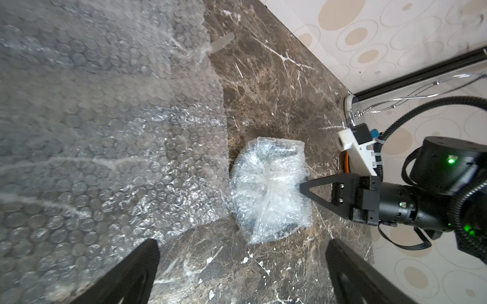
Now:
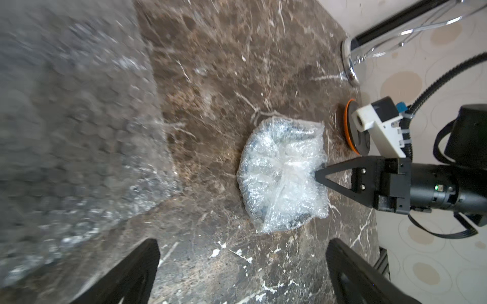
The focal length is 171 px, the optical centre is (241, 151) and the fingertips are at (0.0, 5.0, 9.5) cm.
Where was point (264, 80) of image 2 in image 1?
[285, 130]
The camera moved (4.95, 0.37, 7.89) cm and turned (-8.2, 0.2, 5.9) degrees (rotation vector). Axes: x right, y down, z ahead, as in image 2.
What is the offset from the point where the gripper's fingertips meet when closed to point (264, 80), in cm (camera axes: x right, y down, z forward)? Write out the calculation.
In image 1: (285, 130)
Lens distortion: small, but non-square pixels can throw off triangulation
Depth ≈ 28.4 cm
Right of the camera ≈ 3.9 cm
Down from the camera ≈ -11.1 cm
Offset = (right, down, depth) - fingertips = (3.9, -11.1, 28.4) - (0.0, 5.0, 9.5) = (3.9, -16.1, 18.9) cm
Is that point where the fingertips would close? no
